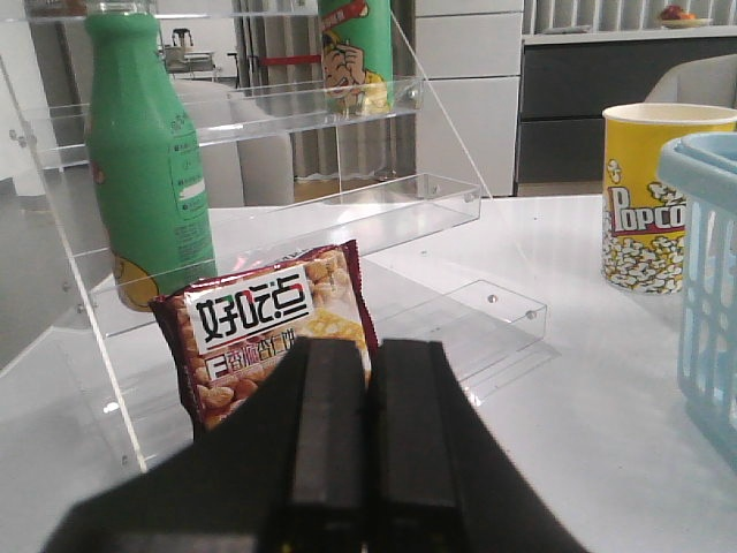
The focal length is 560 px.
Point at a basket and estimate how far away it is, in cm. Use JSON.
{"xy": [708, 288], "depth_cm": 35.8}
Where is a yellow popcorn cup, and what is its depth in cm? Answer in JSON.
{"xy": [658, 196], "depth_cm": 53.5}
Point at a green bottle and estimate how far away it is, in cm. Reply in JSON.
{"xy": [144, 150], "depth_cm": 33.3}
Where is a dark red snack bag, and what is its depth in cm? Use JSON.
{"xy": [266, 330], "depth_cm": 35.4}
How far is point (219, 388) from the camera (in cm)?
33.6
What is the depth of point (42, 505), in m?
0.352
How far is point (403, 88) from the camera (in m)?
0.530
